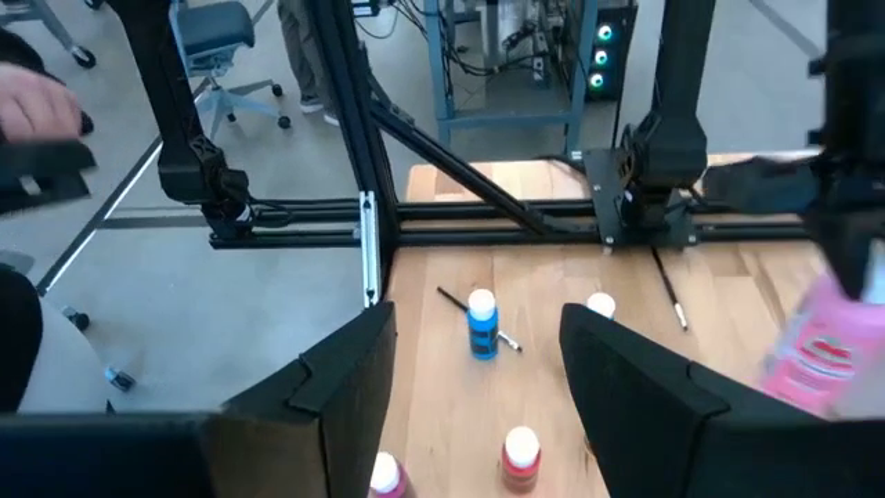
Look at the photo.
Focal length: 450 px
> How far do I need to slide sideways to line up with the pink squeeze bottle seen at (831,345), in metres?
0.254 m to the right
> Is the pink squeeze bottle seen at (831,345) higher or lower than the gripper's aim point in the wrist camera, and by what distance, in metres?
0.113 m down
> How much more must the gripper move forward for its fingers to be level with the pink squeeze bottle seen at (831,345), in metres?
about 0.163 m
